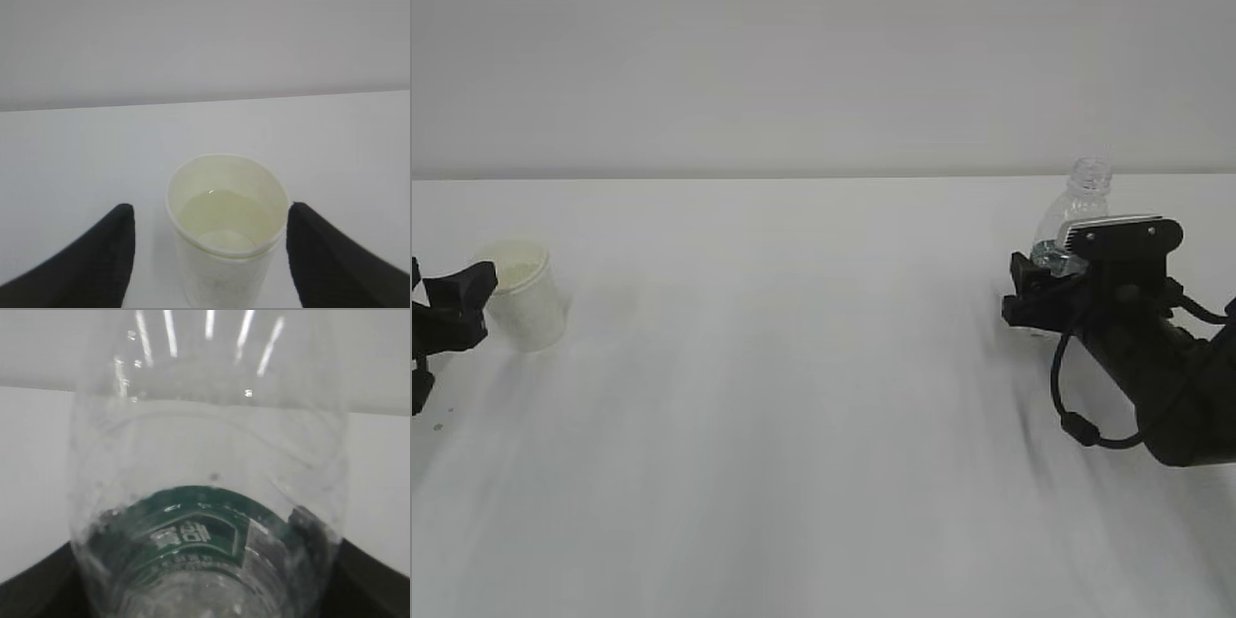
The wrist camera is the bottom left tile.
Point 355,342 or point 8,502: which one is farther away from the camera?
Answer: Point 355,342 lies farther out.
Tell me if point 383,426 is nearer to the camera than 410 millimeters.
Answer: yes
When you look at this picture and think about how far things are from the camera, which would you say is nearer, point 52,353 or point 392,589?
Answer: Point 392,589, by the look of it.
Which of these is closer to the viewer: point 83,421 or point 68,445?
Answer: The nearer one is point 68,445.
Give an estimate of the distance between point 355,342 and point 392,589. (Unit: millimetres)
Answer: I'd say 319 millimeters.
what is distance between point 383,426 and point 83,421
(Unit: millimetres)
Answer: approx 299 millimeters
